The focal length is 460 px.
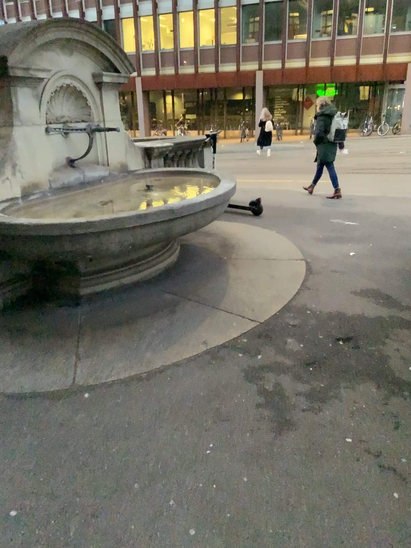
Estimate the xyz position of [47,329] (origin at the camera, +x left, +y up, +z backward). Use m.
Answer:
(1.12, -0.44, -3.24)

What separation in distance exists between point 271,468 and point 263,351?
1.03m

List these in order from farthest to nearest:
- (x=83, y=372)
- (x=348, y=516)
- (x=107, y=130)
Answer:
1. (x=107, y=130)
2. (x=83, y=372)
3. (x=348, y=516)

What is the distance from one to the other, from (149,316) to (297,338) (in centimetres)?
110

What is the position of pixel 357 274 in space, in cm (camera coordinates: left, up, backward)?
(-141, -6, -422)

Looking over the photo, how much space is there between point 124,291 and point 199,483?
2.24 metres

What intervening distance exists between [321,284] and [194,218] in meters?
1.25

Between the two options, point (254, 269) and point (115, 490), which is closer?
point (115, 490)

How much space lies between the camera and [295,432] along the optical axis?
2160 millimetres

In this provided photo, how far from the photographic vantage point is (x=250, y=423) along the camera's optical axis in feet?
7.31

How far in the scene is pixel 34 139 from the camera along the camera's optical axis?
150 inches

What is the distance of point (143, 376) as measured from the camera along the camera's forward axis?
2650 millimetres

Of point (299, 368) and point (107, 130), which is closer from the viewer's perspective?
point (299, 368)

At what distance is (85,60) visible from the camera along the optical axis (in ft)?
14.1

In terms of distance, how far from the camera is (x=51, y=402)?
2.43m

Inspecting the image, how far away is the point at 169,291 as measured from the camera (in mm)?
3879

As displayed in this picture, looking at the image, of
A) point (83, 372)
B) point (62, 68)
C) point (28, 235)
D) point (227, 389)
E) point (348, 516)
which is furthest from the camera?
point (62, 68)

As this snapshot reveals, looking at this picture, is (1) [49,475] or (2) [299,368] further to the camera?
(2) [299,368]

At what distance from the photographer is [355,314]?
340 cm

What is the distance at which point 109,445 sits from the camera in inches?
82.9

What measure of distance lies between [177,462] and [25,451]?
703 millimetres

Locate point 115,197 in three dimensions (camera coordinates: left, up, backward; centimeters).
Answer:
(85, 68, -436)

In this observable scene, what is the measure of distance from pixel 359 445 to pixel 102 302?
7.51ft
